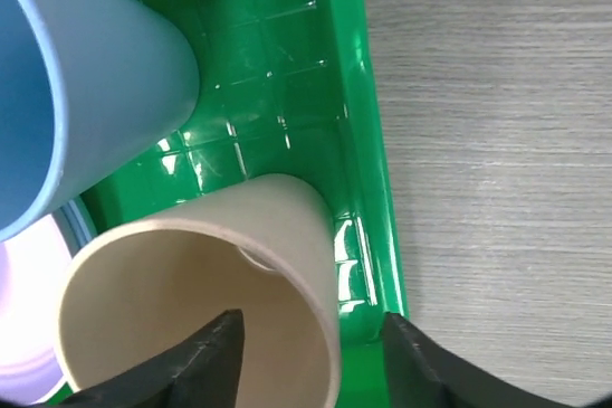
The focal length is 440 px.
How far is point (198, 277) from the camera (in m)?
0.202
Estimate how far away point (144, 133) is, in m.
0.158
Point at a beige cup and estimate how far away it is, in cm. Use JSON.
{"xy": [124, 282], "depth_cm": 15.0}
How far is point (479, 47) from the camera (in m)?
0.200
